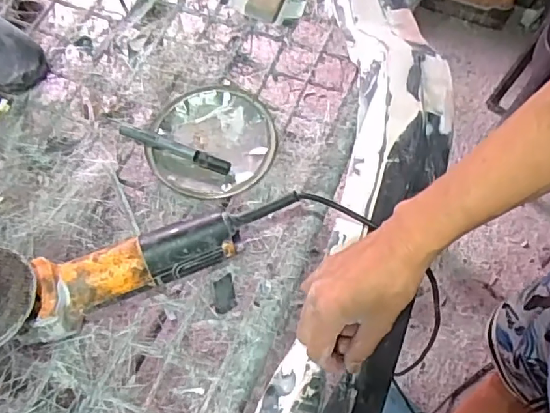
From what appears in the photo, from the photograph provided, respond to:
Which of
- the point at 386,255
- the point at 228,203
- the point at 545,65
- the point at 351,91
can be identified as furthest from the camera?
the point at 545,65

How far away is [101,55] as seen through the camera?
0.705m

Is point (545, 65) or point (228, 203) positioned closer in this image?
point (228, 203)

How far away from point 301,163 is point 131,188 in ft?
0.664

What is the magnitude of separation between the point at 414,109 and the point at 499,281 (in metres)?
0.977

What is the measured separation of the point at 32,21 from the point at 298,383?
24.15 inches

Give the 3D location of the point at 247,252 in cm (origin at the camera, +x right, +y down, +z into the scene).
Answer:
(-3.1, 5.0, 56.5)

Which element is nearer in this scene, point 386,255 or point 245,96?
point 386,255

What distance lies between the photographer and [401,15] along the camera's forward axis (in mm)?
696

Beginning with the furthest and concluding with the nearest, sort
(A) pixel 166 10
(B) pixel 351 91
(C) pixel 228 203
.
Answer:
(A) pixel 166 10
(B) pixel 351 91
(C) pixel 228 203

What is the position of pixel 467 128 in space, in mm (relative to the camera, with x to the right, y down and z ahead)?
(606, -247, 1631)

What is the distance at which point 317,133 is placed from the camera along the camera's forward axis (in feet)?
2.081

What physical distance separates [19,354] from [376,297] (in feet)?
1.230

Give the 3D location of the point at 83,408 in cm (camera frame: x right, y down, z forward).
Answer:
(-18.7, 19.7, 50.3)

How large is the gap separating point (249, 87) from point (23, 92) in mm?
287

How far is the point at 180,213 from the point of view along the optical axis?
60.5 centimetres

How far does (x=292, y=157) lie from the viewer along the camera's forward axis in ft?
2.026

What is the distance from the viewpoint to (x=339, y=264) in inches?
16.84

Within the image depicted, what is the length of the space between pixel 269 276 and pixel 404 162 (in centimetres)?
18.9

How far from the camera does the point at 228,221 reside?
0.527m

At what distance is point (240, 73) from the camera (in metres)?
0.690

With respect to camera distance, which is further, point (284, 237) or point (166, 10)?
point (166, 10)

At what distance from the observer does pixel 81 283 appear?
49.6cm
